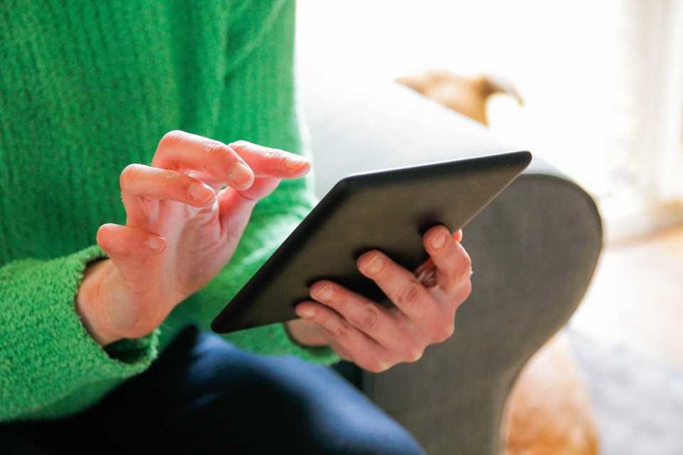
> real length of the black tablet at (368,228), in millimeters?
200 mm
